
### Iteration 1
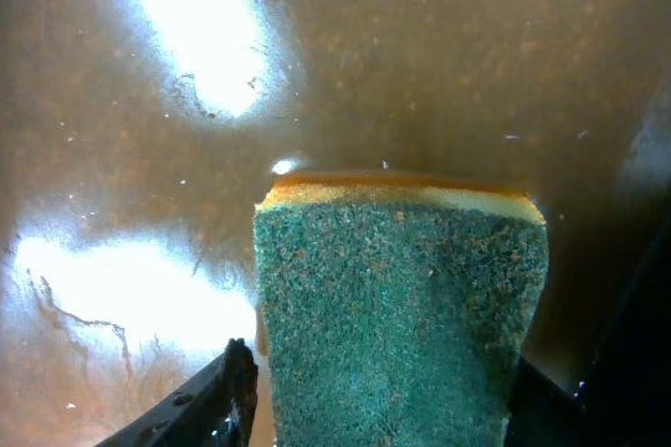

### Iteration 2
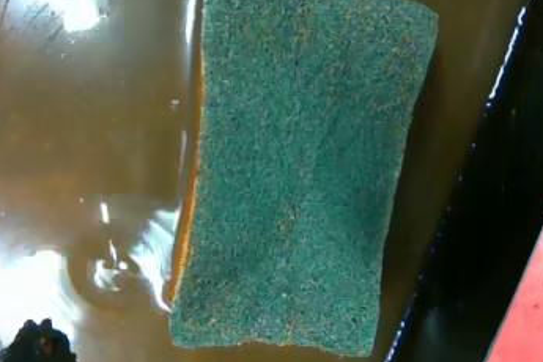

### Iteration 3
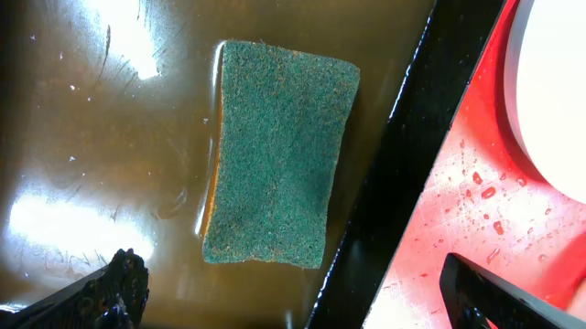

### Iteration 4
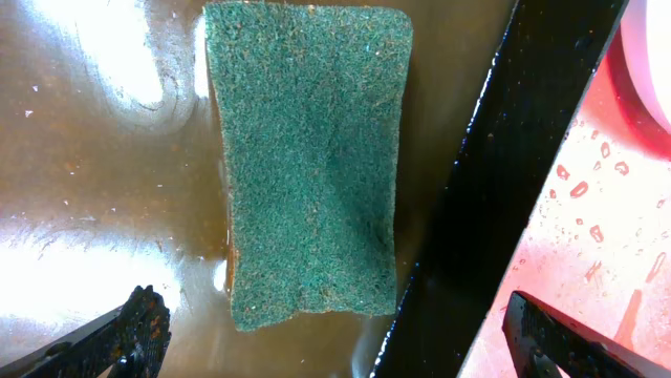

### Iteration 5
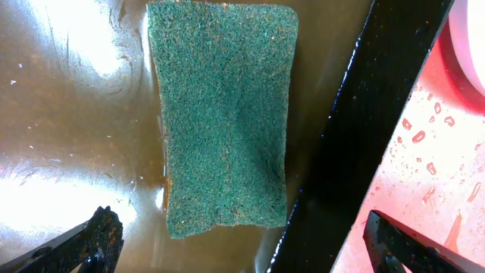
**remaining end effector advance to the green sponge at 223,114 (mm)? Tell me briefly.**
41 millimeters more.

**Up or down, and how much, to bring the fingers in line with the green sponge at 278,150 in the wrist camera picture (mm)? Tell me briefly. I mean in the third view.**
Should be 17 millimeters up.

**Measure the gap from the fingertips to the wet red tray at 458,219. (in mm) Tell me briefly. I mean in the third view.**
roughly 127 millimeters

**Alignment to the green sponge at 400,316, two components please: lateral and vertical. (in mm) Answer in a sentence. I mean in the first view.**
That's 7 millimeters right and 22 millimeters up.

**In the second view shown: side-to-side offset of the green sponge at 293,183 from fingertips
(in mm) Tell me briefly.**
Just about 7 millimeters left.

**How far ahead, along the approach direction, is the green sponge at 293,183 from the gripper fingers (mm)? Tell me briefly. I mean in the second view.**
49 millimeters ahead.

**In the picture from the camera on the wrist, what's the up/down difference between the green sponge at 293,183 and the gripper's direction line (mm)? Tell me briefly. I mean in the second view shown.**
12 millimeters up.

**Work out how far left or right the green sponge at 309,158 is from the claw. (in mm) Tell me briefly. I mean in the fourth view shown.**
8 millimeters left, roughly.

